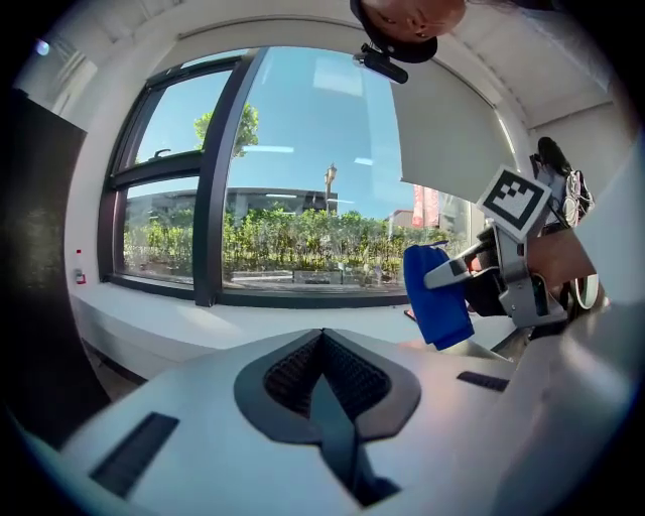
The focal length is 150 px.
Please identify which of the point at (213, 308) and the point at (462, 292) is nearest the camera. -> point at (462, 292)
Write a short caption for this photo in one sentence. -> A wrist camera view shows a gripper in front of a large window, with a person nearby and a second gripper holding a soft item.
Estimate the real-world distance between the point at (180, 252) and the cloth at (438, 297). Measure in cm. A rough figure will do. -> 100
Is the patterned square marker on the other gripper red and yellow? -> No, the patterned square marker is black and white.
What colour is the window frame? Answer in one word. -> Black
Which object, the cloth at (438, 297) or the point at (186, 295), has more distance to the camera? -> point at (186, 295)
